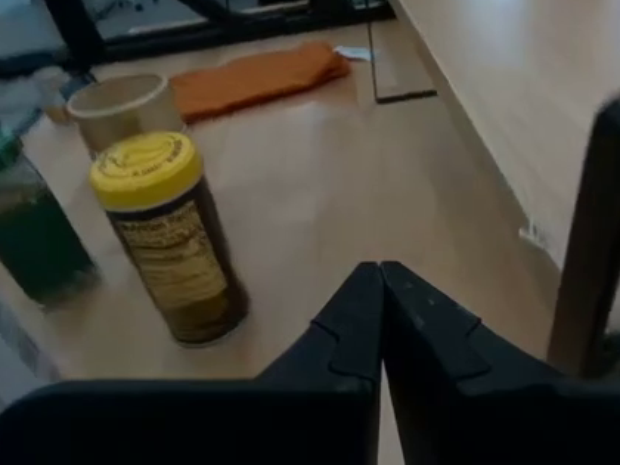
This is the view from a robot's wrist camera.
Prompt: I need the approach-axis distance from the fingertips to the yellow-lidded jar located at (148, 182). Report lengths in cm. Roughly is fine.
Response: Looks like 10cm.

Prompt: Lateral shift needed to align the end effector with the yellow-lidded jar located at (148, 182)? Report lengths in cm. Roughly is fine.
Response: 9cm to the left, more or less.

